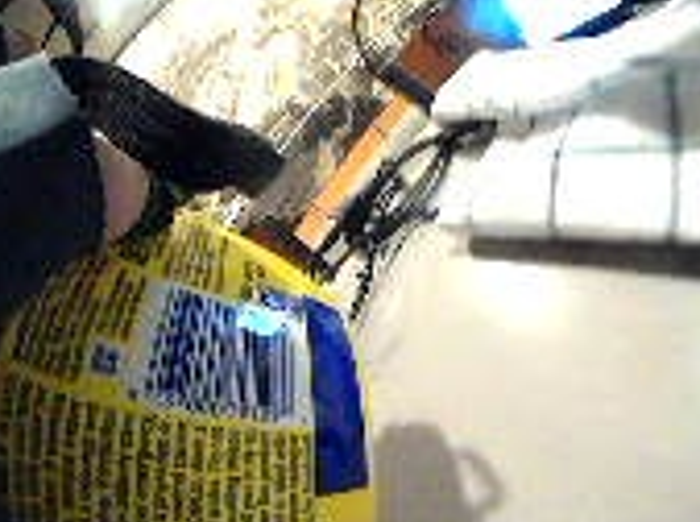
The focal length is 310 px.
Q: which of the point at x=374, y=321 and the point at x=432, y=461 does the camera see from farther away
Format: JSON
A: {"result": "point at x=374, y=321"}
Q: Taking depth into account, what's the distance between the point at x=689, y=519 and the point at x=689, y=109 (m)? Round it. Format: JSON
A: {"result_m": 0.16}
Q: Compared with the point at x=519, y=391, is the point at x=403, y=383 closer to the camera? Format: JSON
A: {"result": false}
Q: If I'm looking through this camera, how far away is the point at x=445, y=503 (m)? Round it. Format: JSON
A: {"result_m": 0.11}
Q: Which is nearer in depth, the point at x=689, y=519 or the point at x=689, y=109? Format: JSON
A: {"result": "point at x=689, y=519"}
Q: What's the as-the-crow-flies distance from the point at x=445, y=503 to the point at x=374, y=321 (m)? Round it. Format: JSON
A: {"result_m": 0.15}
